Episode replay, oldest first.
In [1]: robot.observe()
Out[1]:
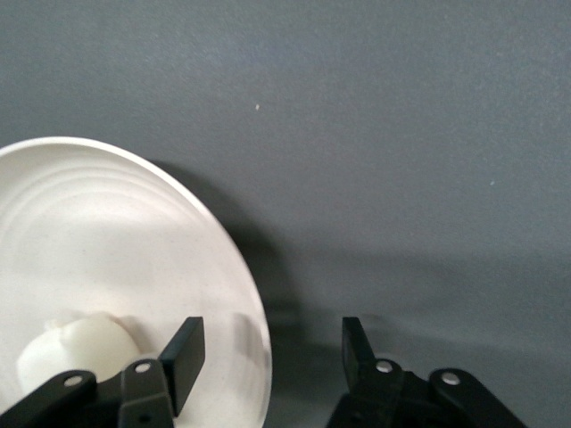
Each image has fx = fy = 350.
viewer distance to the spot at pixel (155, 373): 0.11 meters
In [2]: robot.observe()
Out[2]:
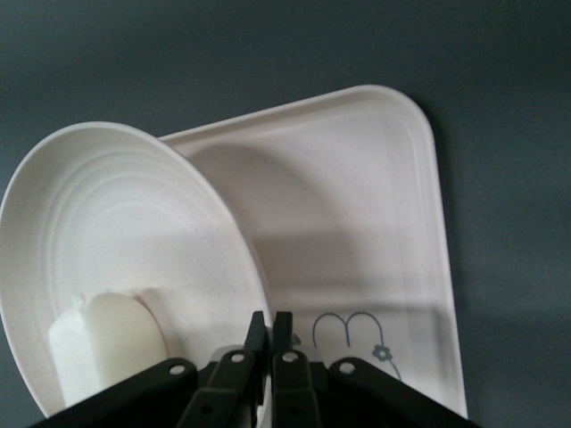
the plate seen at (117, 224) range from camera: 0.19 meters
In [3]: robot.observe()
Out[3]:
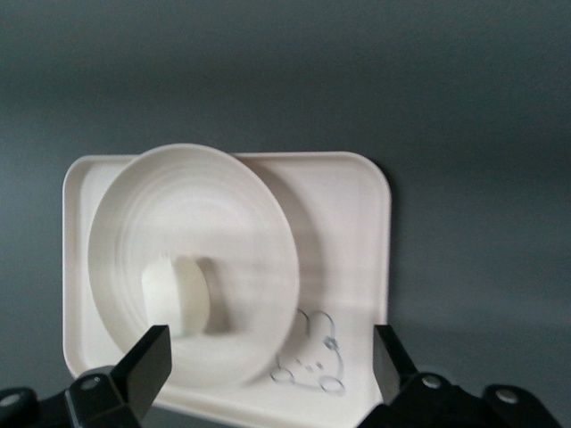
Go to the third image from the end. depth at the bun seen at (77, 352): 0.19 meters
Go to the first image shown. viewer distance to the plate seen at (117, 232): 0.19 meters
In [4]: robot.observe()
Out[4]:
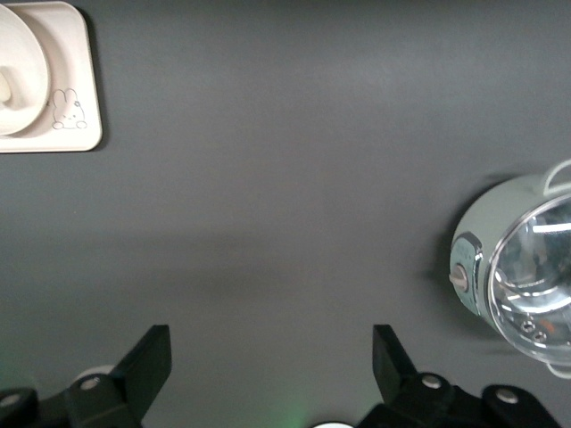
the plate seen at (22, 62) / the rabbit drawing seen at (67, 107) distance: 0.09 meters
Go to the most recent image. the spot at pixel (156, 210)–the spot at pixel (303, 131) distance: 0.29 meters
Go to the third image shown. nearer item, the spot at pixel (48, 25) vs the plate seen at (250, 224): the plate seen at (250, 224)
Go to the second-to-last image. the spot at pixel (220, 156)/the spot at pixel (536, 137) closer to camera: the spot at pixel (536, 137)
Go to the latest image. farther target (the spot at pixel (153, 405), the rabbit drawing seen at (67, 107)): the spot at pixel (153, 405)
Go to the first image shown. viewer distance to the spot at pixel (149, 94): 0.18 meters
